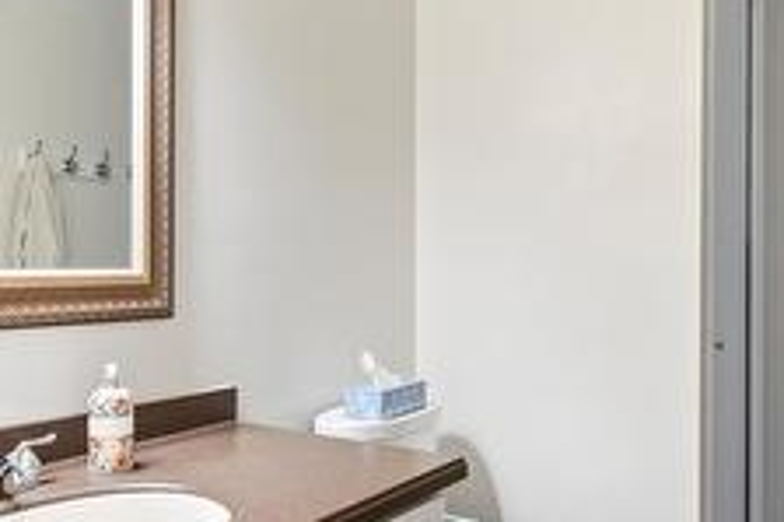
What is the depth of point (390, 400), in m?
2.000
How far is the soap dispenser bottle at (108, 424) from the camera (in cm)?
141.3
